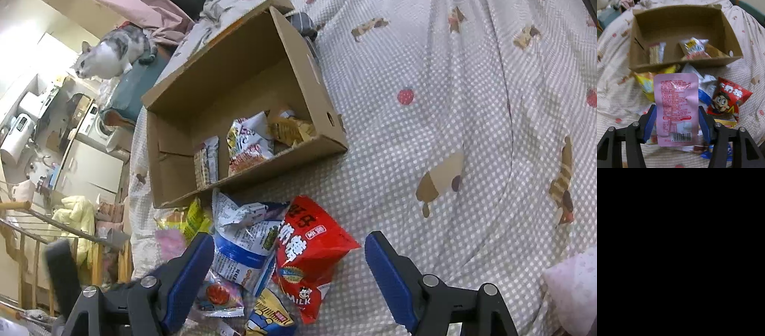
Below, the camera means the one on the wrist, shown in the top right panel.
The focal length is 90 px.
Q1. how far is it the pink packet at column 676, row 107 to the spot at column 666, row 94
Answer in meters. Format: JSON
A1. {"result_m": 0.021}

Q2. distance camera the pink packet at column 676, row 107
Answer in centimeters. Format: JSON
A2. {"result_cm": 10.8}

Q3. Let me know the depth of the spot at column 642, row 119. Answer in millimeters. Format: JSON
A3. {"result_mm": 80}

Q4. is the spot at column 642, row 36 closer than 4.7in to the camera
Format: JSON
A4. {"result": false}

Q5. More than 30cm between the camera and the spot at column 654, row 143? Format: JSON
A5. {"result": false}

